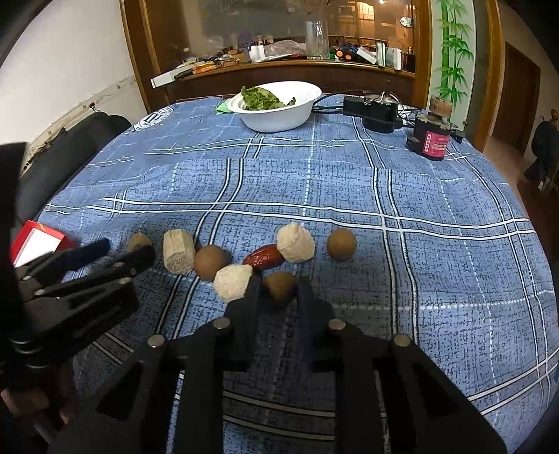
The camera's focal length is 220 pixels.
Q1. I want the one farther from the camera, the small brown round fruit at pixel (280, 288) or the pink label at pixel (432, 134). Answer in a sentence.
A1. Of the small brown round fruit at pixel (280, 288) and the pink label at pixel (432, 134), the more remote from the camera is the pink label.

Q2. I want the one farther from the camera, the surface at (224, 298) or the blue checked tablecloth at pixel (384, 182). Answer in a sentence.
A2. Of the surface at (224, 298) and the blue checked tablecloth at pixel (384, 182), the more remote from the camera is the blue checked tablecloth at pixel (384, 182).

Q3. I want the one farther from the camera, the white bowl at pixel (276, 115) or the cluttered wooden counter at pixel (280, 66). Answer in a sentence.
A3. Of the white bowl at pixel (276, 115) and the cluttered wooden counter at pixel (280, 66), the more remote from the camera is the cluttered wooden counter.

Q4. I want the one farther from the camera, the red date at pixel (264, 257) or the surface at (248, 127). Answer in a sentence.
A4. Of the red date at pixel (264, 257) and the surface at (248, 127), the more remote from the camera is the surface at (248, 127).

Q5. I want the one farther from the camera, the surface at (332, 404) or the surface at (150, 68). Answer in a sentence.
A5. Of the surface at (332, 404) and the surface at (150, 68), the more remote from the camera is the surface at (150, 68).

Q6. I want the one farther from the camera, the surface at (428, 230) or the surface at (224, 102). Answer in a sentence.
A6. Of the surface at (428, 230) and the surface at (224, 102), the more remote from the camera is the surface at (224, 102).

